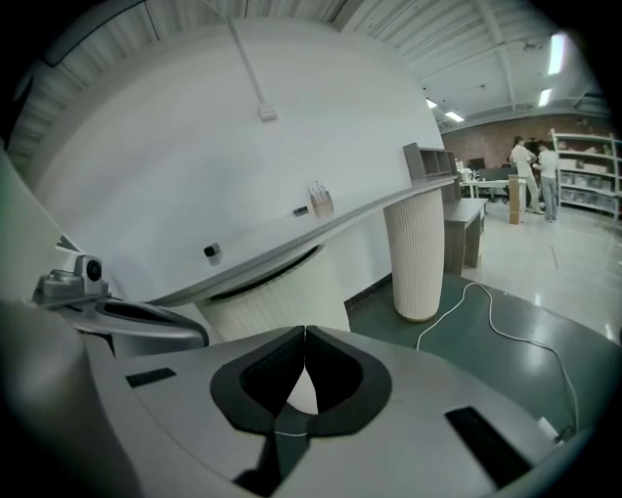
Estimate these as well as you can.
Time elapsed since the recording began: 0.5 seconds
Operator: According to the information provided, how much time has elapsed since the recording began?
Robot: The time elapsed since the recording began is 0.5 seconds.
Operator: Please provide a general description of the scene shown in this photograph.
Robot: The photograph shows a wide-angle view of an indoor workspace, with a grey gripper with black jaws in the foreground. A long, narrow tabletop on ribbed, pale supports stands by a white wall and holds a few small objects. In the background, people stand near metal shelving under bright ceiling lights.
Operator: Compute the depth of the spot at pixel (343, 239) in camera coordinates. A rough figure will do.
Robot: 0.86 m
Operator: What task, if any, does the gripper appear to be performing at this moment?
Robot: No clear task; the gripper appears empty.
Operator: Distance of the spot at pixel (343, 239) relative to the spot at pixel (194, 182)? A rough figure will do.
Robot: 0.83 m
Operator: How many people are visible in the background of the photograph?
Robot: There are two people visible in the background.
